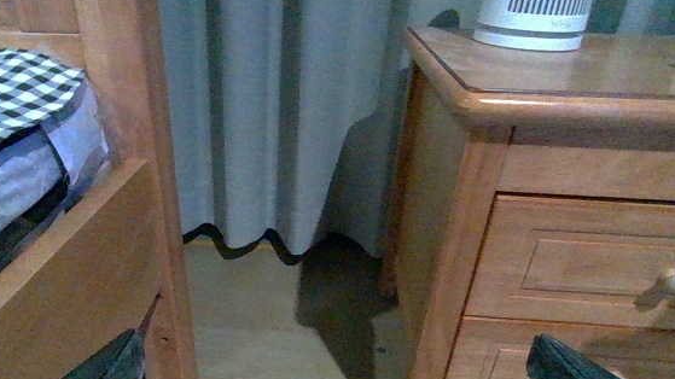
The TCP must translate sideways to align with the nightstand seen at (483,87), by 0.15 meters right.
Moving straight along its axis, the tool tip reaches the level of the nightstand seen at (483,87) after 0.33 meters.
